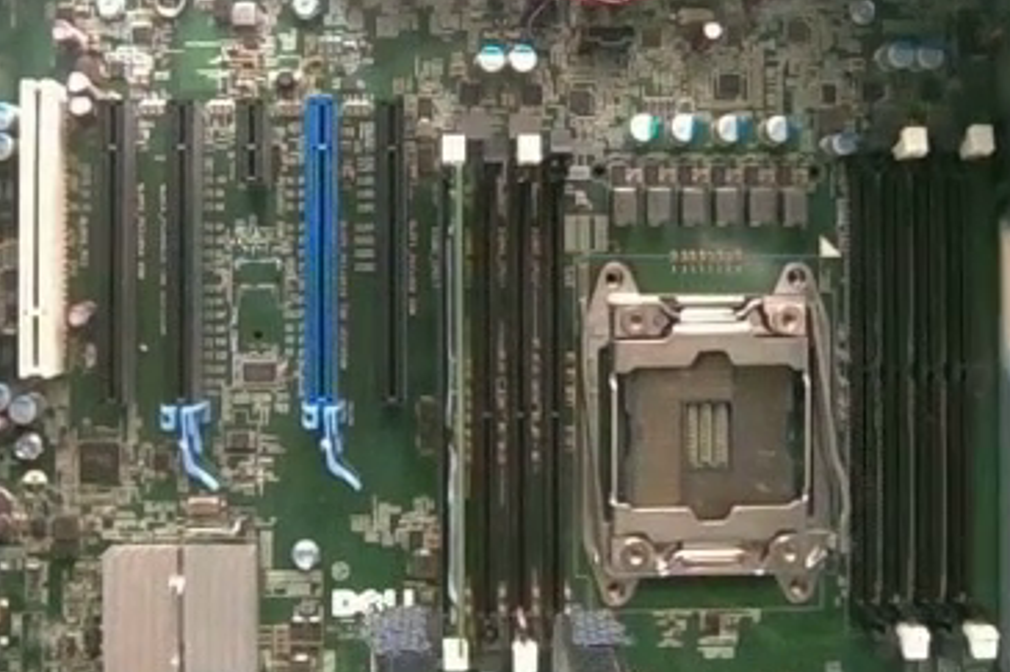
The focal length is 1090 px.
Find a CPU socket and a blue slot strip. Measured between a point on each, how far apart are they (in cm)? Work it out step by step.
CPU socket: pixel (709, 432), depth ~ 33.3 cm
Blue slot strip: pixel (322, 413), depth ~ 32.1 cm
Offset across the image ~ 11.7 cm
Depth offset = 33.3 - 32.1 = 1.2 cm
Distance = sqrt(offset across the image**2 + depth offset**2) = sqrt(11.7**2 + 1.2**2) = 11.8 cm
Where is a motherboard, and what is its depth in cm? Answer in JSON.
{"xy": [427, 283], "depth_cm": 33.3}
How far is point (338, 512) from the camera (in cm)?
33.1
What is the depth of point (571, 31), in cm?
33.6
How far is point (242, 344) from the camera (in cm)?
33.2
